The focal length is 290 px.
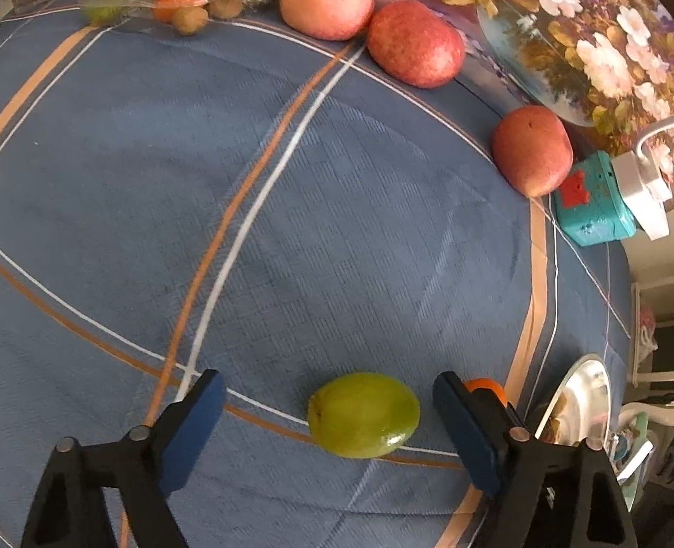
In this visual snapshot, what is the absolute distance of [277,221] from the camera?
135 millimetres

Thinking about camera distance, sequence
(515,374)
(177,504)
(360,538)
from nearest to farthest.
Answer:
(177,504) → (360,538) → (515,374)

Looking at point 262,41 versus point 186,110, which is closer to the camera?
point 186,110

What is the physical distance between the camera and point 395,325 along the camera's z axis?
0.478ft

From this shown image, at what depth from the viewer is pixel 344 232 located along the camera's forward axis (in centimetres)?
14.5

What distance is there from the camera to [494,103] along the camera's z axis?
0.751 ft

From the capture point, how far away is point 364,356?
0.14 metres

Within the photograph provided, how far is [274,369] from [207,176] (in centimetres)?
9.7

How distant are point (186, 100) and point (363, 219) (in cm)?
12.2

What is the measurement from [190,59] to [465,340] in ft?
0.81

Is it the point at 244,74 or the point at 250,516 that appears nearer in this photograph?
the point at 250,516

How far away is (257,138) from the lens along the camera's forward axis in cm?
13.8

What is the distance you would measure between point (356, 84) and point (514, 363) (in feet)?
0.72

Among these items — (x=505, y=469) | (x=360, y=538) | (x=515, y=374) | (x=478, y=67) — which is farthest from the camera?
(x=478, y=67)

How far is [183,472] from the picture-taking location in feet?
0.20

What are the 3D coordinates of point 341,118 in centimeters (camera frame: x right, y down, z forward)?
(0.3, -9.2, 15.7)

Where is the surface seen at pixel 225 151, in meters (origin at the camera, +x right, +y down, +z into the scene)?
(-0.056, -0.062, 0.132)

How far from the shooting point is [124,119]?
114 mm

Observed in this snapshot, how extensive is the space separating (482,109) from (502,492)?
29.5 cm

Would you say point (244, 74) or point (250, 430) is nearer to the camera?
point (250, 430)

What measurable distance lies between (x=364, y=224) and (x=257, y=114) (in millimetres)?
86

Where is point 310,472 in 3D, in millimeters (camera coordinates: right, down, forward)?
(-12, 96, 118)

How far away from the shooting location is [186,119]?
12.7 centimetres
